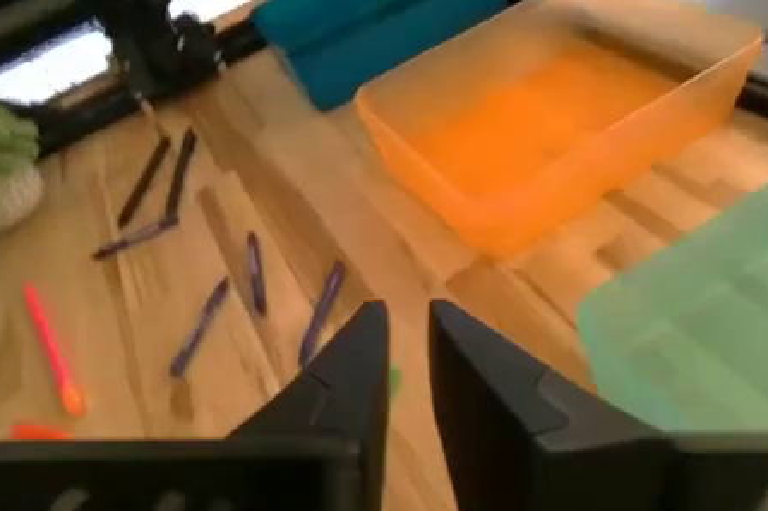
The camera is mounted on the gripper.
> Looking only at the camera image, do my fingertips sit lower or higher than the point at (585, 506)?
higher
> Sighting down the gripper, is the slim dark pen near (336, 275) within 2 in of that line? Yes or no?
no
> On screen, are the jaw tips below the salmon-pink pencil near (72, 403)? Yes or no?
no
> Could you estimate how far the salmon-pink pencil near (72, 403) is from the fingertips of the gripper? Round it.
38 cm
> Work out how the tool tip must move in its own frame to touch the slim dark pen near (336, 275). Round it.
left 3 cm / down 13 cm / forward 29 cm
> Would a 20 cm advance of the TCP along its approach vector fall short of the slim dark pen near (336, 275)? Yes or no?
yes
